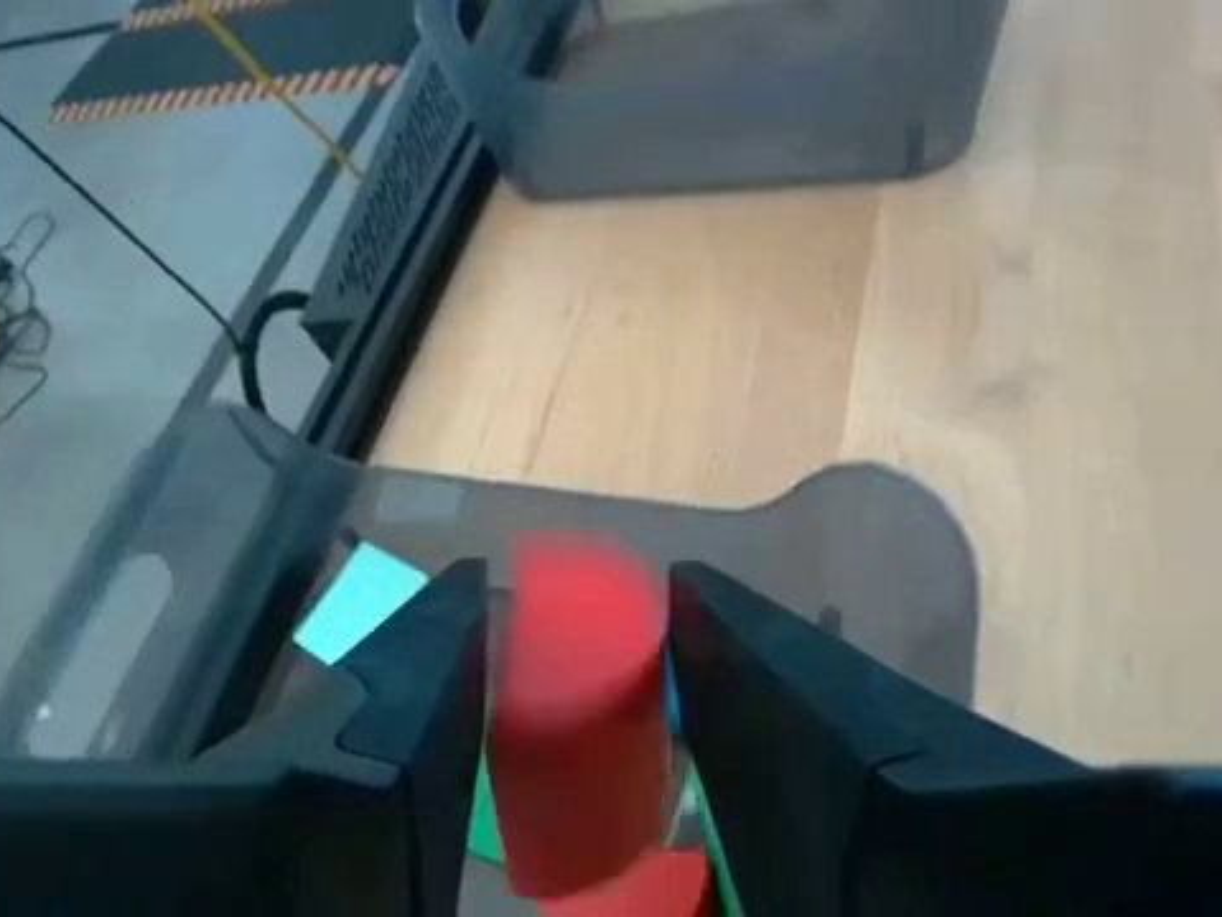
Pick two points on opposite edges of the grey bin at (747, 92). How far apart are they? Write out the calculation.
Real span ≈ 18.2 cm
Opposite edges: (459, 99), (981, 99)
Span in pixels = 981 − 459 = 522 px
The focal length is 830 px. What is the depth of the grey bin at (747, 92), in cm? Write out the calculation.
Distance from the camera = focal length × real span / span in pixels = 830 × 18.2 / 522 = 28.9 cm
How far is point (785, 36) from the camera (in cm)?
35.2
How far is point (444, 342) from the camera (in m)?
0.32
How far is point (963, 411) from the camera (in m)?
0.24
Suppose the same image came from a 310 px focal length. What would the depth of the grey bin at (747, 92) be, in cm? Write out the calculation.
Distance from the camera = focal length × real span / span in pixels = 310 × 18.2 / 522 = 10.8 cm
